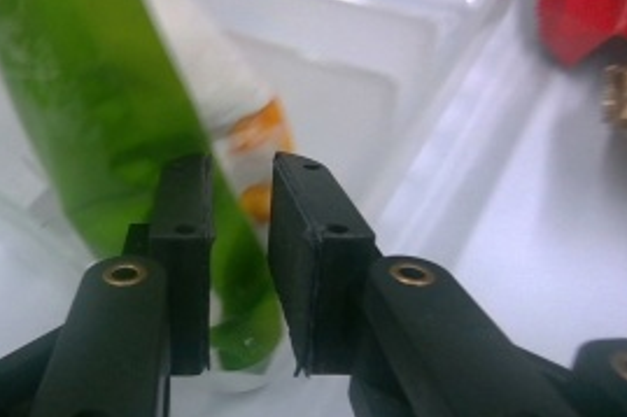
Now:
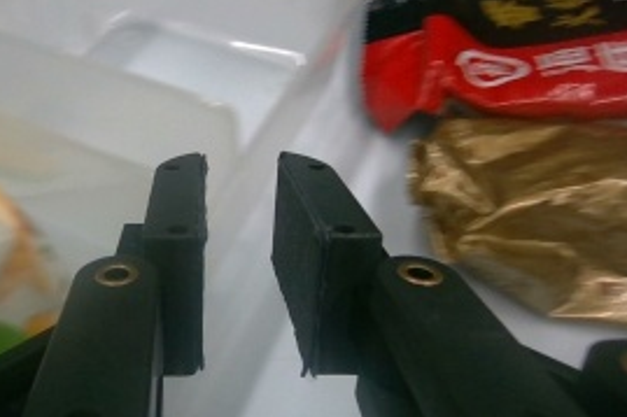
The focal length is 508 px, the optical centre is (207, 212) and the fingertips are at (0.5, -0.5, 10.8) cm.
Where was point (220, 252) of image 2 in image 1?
[391, 187]
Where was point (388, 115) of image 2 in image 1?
[572, 46]
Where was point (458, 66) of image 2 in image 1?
out of view
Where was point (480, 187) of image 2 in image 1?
out of view
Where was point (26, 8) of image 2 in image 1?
out of view
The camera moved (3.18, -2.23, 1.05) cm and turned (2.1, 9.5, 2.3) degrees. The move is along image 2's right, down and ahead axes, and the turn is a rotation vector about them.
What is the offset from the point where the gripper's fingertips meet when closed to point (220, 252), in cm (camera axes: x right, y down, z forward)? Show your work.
Same point in image 1: (391, 187)
Lens distortion: small
Corrected for the turn = (391, 187) rotated by (-2.1, -9.5, -2.3) degrees = (299, 201)
Shift in x = 299 - 220 = 79 px
Pixels from centre = 299 - 207 = 92 px
Depth = (focal length * move right - pixels from centre * move ahead) / shift = (508 * 3.18 - 92 * 1.05) / 79 = (1615.44 - 96.6) / 79 = 1518.84 / 79 = 19.2 cm
Right of the camera = (x - centre x) * depth / focal length = (220 - 207) * 19.2 / 508 = 0.5 cm
Down from the camera = (y - centre y) * depth / focal length = (252 - 212) * 19.2 / 508 = 1.5 cm
Offset = (right, down, depth) - fingertips = (0.5, 1.5, 19.2) - (0.5, -0.5, 10.8) = (0.0, 2.0, 8.4) cm
Between the fingers? no
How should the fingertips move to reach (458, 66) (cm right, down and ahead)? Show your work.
Same point in image 1: out of view, so can't triangulate
Depth by eye ~ 20.5 cm
Right of the camera = (x - centre x) * depth / focal length = (458 - 207) * 20.5 / 508 = 10.1 cm
Down from the camera = (y - centre y) * depth / focal length = (66 - 212) * 20.5 / 508 = -5.9 cm
Offset = (right, down, depth) - fingertips = (10.1, -5.9, 20.5) - (0.5, -0.5, 10.8) = (9.6, -5.4, 9.7) cm
Between the fingers? no
